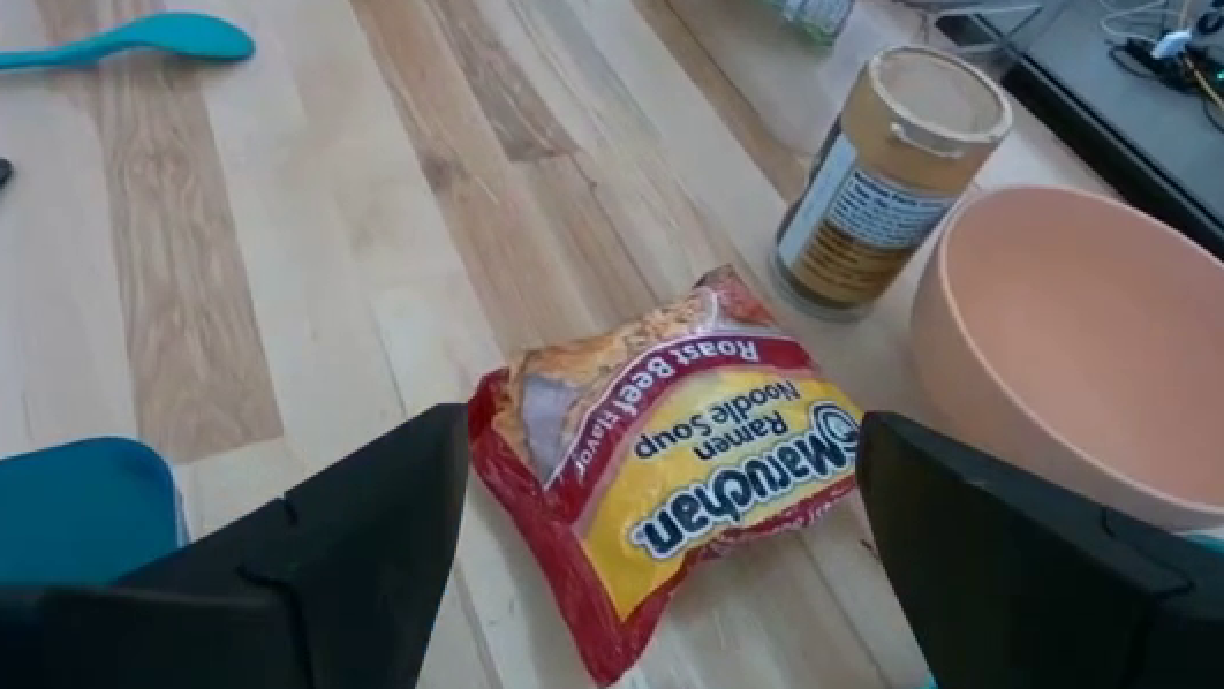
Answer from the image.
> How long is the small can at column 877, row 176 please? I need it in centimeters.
12 centimeters
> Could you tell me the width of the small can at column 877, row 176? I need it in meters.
0.05 meters
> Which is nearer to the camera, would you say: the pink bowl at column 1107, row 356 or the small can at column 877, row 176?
the small can
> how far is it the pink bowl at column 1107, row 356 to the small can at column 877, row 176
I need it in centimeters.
15 centimeters
